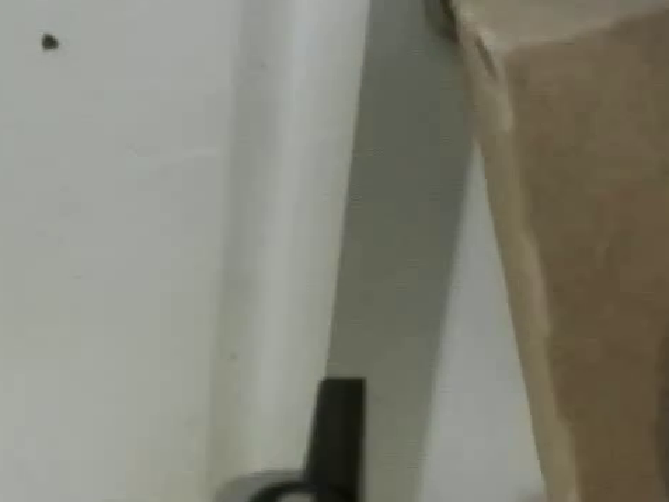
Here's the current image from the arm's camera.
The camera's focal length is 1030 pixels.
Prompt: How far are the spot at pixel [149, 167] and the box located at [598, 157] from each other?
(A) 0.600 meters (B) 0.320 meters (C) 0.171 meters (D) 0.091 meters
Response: (D)

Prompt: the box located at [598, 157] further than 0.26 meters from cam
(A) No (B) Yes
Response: (A)

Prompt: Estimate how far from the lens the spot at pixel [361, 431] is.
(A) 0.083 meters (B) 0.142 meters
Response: (B)

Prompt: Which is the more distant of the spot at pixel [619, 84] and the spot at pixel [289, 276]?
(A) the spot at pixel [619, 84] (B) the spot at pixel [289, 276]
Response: (B)

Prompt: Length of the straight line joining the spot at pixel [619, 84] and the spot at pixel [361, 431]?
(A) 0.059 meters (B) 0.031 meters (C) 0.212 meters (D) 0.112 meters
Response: (A)

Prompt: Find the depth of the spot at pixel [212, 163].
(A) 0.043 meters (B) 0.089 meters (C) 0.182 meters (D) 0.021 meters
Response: (C)

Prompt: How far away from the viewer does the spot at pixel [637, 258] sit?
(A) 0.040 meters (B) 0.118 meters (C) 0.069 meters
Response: (B)

